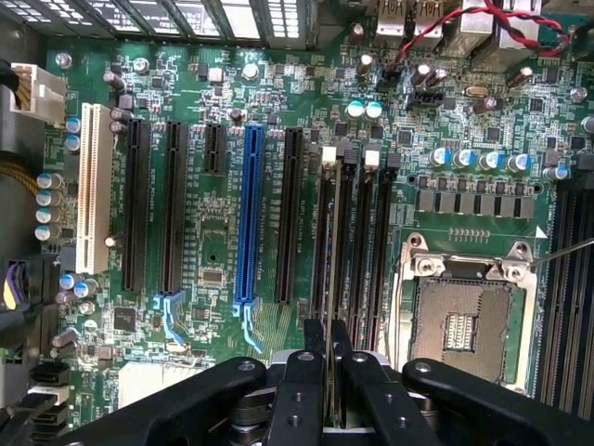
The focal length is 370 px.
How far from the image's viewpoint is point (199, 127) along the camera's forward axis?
19.4cm

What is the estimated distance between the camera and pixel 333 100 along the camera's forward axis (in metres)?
0.19

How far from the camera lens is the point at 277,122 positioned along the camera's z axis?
19.3cm

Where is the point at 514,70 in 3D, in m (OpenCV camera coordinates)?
(0.113, -0.081, 0.187)

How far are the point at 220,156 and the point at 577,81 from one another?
19.0cm

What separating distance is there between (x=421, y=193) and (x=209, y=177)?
0.11 meters

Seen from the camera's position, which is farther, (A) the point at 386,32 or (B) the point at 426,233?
(B) the point at 426,233

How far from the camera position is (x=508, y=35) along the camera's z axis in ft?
0.52

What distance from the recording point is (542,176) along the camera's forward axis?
19.1cm

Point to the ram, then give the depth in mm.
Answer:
(329, 278), 189 mm

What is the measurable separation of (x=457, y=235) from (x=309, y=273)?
8.1 cm

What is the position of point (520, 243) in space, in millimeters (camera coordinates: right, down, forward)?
(119, 9, 192)

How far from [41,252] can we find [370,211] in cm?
18.0

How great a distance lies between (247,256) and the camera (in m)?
0.19

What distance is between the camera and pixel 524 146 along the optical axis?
190 millimetres

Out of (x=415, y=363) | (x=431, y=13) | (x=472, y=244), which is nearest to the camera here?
(x=415, y=363)

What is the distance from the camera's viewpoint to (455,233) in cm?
19.3

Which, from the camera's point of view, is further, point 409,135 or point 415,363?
point 409,135
